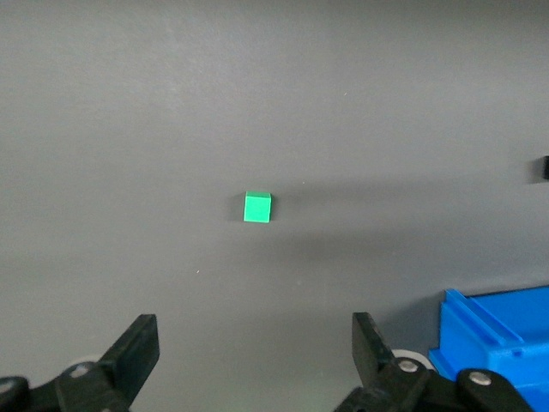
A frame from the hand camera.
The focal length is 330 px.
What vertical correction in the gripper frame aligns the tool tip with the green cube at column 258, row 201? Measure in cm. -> 4.7 up
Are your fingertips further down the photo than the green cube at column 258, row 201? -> yes
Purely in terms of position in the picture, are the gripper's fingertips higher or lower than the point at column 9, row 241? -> lower
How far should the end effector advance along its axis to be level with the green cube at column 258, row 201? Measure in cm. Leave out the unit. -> 30.7
